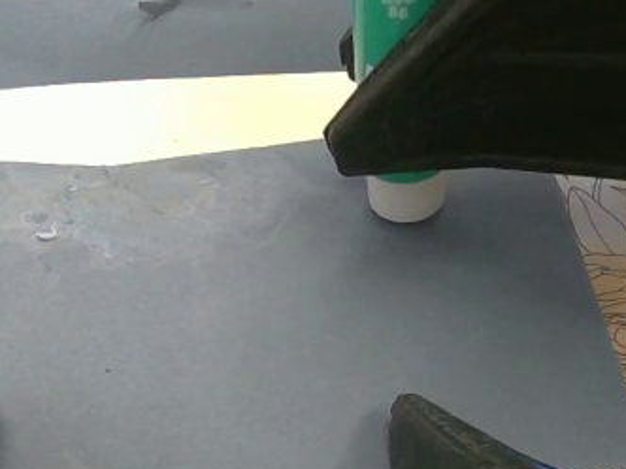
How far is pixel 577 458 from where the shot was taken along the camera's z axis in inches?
6.17

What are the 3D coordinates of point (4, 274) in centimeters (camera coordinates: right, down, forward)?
(-6.9, 0.8, 15.9)

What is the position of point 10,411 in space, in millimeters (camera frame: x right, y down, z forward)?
(-62, 36, 143)

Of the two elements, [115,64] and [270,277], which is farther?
[115,64]

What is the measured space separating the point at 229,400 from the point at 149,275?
0.034 m

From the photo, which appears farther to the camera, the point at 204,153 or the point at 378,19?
the point at 204,153

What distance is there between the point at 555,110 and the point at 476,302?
0.050 metres

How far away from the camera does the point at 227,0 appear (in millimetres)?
199

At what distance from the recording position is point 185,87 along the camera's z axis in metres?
0.195

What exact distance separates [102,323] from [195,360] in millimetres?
22

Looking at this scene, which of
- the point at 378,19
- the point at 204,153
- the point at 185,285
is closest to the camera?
the point at 378,19

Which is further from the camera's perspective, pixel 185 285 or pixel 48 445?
pixel 185 285

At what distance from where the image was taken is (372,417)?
0.508 feet

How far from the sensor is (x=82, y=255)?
16.4cm

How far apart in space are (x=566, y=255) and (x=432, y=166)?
51mm

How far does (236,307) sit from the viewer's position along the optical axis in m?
0.163

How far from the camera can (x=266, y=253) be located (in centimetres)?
17.2

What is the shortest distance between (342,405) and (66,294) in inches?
2.55

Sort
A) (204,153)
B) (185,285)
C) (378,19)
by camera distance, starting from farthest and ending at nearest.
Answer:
(204,153), (185,285), (378,19)

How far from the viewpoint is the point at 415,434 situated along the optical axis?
131 mm

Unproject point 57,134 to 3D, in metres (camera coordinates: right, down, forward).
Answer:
(-0.064, -0.025, 0.181)

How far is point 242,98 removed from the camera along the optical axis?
0.640 ft

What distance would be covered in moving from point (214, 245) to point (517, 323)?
70 mm
